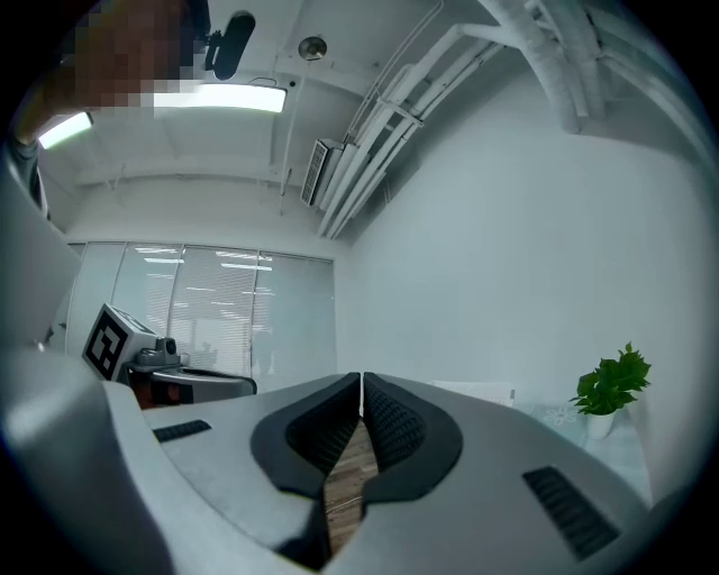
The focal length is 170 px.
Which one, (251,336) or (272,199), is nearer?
(251,336)

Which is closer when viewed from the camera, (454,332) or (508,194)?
(508,194)

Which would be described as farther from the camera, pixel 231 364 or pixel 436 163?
pixel 231 364

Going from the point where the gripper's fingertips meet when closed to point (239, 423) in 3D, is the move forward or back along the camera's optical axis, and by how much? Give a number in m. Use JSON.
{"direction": "back", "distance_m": 0.064}

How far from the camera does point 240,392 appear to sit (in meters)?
0.130

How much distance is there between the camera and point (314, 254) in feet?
7.937

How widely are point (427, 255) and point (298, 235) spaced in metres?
1.907

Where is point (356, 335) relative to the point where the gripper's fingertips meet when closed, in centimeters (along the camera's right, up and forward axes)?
(-6.2, -59.1, 213.3)

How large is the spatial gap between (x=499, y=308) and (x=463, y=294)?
0.244m

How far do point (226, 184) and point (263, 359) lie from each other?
2713 millimetres

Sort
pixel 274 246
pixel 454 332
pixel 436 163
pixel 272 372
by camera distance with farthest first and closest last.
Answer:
pixel 274 246 > pixel 272 372 > pixel 436 163 > pixel 454 332

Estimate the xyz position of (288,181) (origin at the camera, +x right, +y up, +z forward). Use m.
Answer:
(-1.049, 1.513, 2.086)

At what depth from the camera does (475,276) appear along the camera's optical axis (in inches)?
36.08

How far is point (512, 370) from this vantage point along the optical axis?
65.6cm

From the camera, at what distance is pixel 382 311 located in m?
1.774

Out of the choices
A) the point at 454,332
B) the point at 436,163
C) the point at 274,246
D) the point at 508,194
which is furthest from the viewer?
the point at 274,246

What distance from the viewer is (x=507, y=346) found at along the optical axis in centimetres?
70.8

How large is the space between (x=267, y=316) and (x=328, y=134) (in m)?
2.378

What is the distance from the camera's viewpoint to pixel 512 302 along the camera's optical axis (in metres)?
0.710

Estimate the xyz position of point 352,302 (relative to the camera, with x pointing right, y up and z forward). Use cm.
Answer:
(-13.9, -22.1, 244.2)

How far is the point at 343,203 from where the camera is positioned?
2.005 metres

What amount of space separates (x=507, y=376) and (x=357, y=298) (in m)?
1.850

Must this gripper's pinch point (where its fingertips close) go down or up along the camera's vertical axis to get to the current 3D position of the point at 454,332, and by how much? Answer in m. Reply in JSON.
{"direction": "down", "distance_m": 0.246}

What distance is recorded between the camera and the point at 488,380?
30.11 inches

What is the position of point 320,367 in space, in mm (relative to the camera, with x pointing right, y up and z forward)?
(-540, -1058, 2086)

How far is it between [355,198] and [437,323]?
159.0 cm

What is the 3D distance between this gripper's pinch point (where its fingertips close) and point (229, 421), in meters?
0.076
